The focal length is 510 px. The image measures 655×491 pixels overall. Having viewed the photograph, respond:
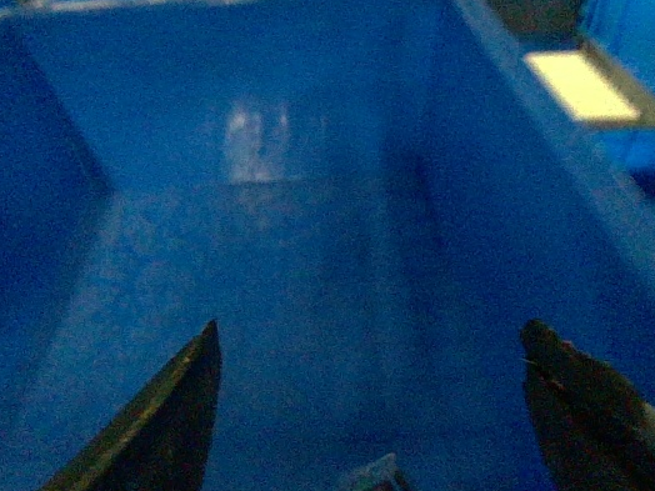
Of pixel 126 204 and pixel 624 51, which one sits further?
pixel 624 51

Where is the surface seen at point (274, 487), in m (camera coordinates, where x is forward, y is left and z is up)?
(0.283, 0.030, -0.136)

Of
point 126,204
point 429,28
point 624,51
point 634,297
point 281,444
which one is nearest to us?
point 634,297

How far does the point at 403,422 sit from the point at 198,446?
23.8cm

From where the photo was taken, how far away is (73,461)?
0.066 metres

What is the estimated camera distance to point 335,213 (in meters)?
0.436

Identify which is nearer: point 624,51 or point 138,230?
point 138,230

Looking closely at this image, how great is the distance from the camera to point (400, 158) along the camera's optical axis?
459 millimetres

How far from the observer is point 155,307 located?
1.240ft

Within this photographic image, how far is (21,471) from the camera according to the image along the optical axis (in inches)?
11.75

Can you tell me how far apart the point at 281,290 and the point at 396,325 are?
9.0cm

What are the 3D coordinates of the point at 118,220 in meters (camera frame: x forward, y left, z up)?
(0.448, 0.187, 0.023)

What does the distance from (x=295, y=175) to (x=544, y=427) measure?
394mm

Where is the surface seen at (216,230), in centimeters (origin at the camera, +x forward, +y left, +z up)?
(43.1, 9.5, 1.3)

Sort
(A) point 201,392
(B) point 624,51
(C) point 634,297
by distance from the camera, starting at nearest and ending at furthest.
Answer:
(A) point 201,392 < (C) point 634,297 < (B) point 624,51

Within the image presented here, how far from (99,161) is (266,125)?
15.8cm

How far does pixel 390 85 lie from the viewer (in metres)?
0.412

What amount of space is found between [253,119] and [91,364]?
23.1 cm

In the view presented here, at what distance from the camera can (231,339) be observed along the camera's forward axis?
13.98 inches

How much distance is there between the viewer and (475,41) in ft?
0.973

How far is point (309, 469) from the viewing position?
0.290 m

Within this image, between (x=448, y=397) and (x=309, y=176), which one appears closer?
(x=448, y=397)

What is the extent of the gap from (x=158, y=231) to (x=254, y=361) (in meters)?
0.162
